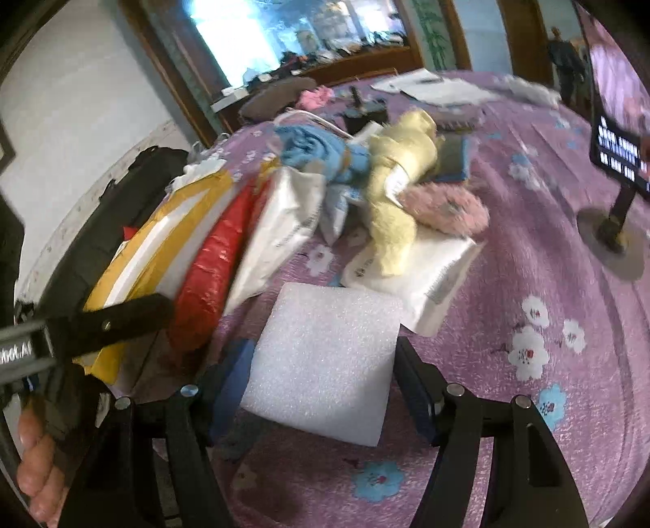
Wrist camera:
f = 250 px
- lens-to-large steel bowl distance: Not in view
- white foam block (x, y): (325, 362)
- the point at (379, 153) depth: 16.0 cm
- camera-to-yellow plush distance: 15.1 cm
